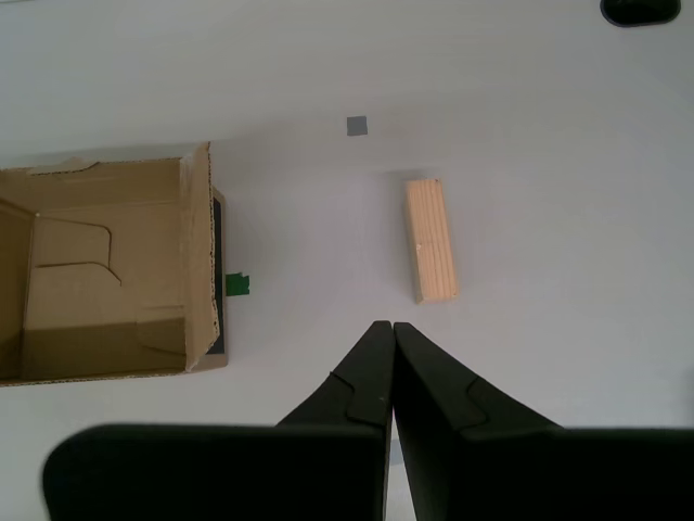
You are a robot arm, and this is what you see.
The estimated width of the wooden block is 3.8 cm.
